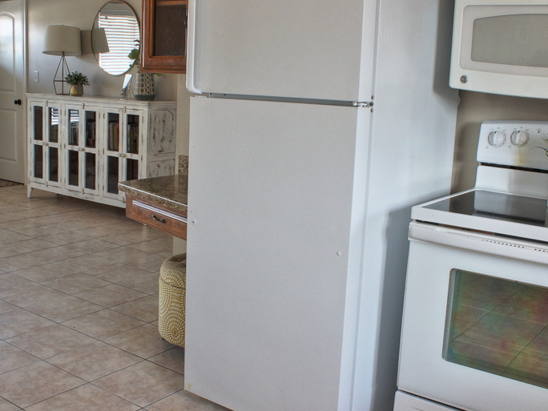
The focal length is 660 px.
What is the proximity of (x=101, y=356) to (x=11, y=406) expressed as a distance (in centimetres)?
52

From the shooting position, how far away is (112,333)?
10.5 feet

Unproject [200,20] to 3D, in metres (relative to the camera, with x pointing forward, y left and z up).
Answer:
(2.25, 0.25, 0.63)

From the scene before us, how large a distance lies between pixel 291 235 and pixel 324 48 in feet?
1.95

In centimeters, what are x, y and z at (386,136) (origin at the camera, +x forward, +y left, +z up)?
(207, -35, 21)

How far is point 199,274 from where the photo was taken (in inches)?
94.8

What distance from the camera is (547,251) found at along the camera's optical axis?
1.79 m

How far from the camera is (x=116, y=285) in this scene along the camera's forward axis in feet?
12.9

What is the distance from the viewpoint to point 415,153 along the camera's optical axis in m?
2.24

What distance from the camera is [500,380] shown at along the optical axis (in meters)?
1.93

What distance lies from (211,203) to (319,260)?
473 millimetres

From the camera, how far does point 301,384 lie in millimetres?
2188

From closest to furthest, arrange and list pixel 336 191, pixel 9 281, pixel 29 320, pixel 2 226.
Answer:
1. pixel 336 191
2. pixel 29 320
3. pixel 9 281
4. pixel 2 226

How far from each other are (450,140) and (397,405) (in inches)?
38.7

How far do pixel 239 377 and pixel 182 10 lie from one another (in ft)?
5.04

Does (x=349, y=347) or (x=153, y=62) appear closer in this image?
(x=349, y=347)

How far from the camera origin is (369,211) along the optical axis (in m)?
2.06

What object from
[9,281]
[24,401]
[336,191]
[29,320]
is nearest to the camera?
[336,191]

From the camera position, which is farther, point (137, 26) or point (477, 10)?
point (137, 26)

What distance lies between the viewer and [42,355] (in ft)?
9.61

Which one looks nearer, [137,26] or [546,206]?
[546,206]

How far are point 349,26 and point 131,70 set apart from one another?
162 inches

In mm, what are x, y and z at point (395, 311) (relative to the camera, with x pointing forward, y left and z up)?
(2304, -418, -364)
